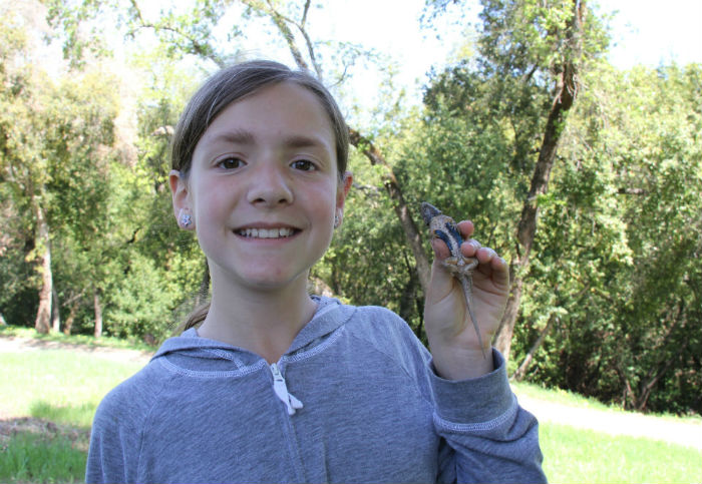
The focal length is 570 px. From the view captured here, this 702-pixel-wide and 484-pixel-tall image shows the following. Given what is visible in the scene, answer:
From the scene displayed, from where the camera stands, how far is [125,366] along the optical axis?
460 inches

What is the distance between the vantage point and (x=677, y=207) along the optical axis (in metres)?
12.8

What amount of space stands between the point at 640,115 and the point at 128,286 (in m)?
20.0

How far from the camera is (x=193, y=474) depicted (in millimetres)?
1196

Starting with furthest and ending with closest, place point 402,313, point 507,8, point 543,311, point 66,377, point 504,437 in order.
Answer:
point 402,313 > point 543,311 > point 507,8 > point 66,377 > point 504,437

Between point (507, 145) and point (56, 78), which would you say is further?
point (56, 78)

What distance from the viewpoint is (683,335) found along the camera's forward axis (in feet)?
67.5

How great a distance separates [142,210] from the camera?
22.0 metres

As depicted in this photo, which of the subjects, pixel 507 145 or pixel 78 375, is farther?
pixel 507 145

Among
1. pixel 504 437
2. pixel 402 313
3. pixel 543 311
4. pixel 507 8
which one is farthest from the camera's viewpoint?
pixel 402 313

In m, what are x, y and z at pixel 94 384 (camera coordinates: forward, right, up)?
(8.89, -4.03, -2.24)

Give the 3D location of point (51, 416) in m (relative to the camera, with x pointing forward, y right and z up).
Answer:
(6.60, -3.50, -2.04)

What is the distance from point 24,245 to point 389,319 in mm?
28406

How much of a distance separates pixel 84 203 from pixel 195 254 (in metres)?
6.03

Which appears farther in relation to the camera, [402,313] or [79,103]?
[402,313]

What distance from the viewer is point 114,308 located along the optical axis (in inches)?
1040

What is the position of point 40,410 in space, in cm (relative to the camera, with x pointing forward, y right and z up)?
(678, -372, -202)

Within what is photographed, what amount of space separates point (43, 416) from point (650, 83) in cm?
1696

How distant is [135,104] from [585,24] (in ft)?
42.4

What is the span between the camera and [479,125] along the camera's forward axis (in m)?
13.2

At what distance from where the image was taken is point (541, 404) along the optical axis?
1155cm

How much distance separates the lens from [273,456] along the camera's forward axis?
122 cm

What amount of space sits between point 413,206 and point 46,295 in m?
14.4
